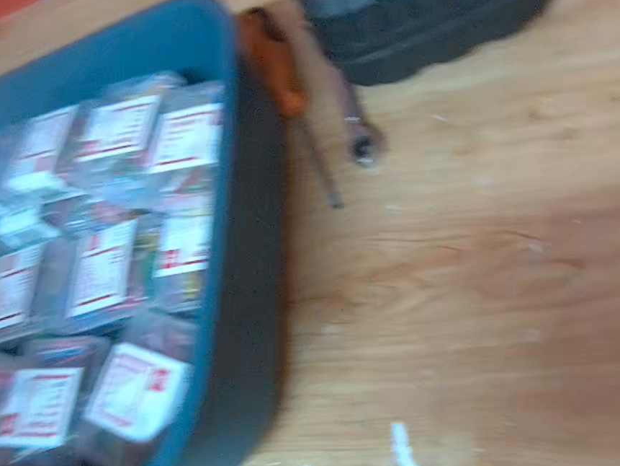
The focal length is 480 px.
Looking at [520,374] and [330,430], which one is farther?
[330,430]

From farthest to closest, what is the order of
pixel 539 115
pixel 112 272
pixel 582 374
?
1. pixel 112 272
2. pixel 539 115
3. pixel 582 374

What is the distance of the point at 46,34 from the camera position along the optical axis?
0.54 metres

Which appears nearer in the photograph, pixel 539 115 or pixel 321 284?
pixel 539 115

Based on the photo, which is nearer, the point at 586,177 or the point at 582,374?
the point at 582,374

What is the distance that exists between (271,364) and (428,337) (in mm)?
74

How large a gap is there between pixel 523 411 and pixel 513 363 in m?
0.02

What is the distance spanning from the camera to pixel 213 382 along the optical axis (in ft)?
0.63

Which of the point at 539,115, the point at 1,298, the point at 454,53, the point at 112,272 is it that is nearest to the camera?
the point at 539,115

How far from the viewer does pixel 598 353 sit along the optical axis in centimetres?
17.6

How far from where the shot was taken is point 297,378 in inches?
9.87

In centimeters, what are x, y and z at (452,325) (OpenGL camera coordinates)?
(6.6, -4.0, -21.5)

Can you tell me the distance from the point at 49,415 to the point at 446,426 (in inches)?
8.09

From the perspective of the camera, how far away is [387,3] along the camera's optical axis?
0.23 metres

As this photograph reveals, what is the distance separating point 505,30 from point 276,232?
6.26 inches

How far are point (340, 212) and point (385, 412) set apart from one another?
105 millimetres

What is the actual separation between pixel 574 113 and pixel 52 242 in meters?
0.31

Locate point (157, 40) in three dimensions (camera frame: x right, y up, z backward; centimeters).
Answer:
(-8.6, 10.7, -32.4)

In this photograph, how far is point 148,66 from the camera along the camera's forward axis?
1.120ft

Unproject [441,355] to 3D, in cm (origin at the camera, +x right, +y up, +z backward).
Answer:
(6.1, -5.2, -21.3)

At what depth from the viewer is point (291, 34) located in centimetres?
35.4

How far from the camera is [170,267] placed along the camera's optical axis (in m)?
0.29

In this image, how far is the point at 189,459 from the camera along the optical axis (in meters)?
0.19
